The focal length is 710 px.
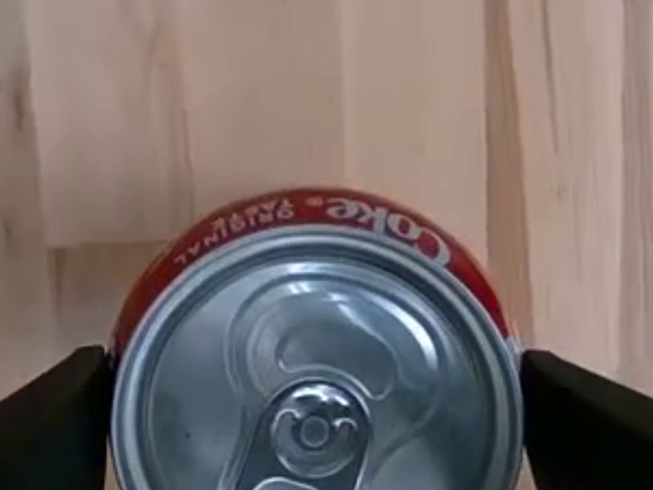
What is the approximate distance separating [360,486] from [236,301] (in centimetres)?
3.2

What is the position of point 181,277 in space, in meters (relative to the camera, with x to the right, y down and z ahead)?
(-0.020, 0.005, 0.096)

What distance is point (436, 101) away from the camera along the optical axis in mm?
216

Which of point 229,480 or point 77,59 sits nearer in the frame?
point 229,480

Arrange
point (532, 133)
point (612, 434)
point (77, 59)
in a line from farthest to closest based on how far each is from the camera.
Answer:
point (532, 133), point (77, 59), point (612, 434)

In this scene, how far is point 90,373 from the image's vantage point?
0.091m

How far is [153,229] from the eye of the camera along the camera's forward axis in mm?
207

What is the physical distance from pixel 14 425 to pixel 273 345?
1.47 inches

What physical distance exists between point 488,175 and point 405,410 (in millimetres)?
132

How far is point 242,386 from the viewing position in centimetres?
9.9

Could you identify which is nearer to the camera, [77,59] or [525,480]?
[77,59]

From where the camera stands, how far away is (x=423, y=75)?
21.4 centimetres

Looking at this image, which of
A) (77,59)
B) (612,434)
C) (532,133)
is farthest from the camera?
(532,133)

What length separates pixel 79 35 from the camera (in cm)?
19.8

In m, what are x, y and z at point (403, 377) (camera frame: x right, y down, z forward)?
(0.011, 0.019, 0.102)

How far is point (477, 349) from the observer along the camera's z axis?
0.101 m

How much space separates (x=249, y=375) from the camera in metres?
0.099

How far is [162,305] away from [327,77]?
0.131 m

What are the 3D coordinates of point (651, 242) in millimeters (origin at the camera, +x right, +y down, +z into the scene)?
(102, -1, 231)

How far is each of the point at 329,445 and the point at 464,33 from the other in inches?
5.99

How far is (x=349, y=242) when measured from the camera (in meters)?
0.098

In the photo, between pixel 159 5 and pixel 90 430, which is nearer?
pixel 90 430

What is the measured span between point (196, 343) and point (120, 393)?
0.012m
